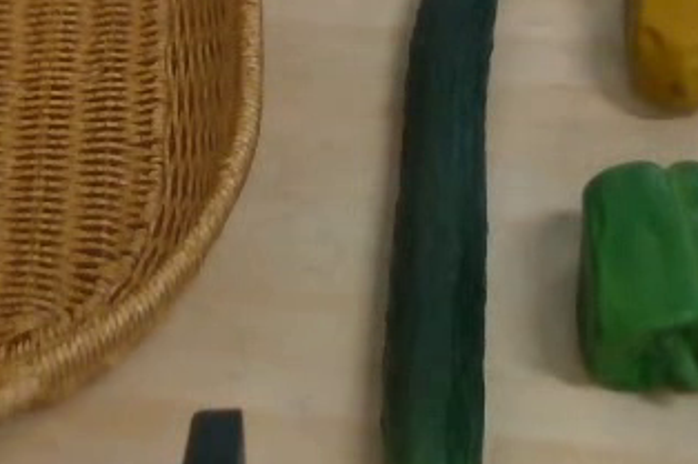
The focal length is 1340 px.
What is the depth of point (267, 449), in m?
0.528
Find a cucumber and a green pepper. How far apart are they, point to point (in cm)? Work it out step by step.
Cucumber: pixel (434, 358), depth: about 50.0 cm
Green pepper: pixel (670, 291), depth: about 48.8 cm
Offset in the image plane: about 8.8 cm
Depth offset = 50.0 - 48.8 = 1.2 cm
Total distance = sqrt(offset in the image plane^2 + depth offset^2) = sqrt(8.8^2 + 1.2^2) = 8.9 cm
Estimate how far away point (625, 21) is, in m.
0.587
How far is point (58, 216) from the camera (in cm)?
56.9
